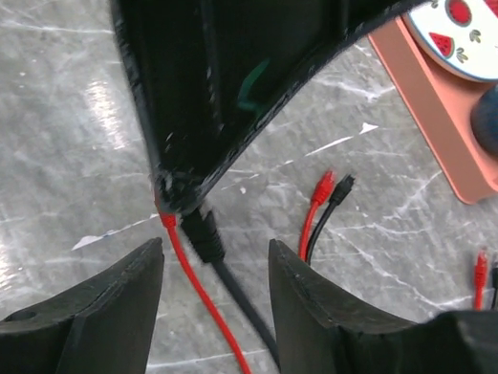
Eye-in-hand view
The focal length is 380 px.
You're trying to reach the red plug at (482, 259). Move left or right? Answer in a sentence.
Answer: In the photo, the red plug at (482, 259) is found to the right of the gripper.
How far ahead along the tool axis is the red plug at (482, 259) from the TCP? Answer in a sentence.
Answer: Counting only the direction the gripper points, the red plug at (482, 259) is ahead of the jaw tips by 4.9 in.
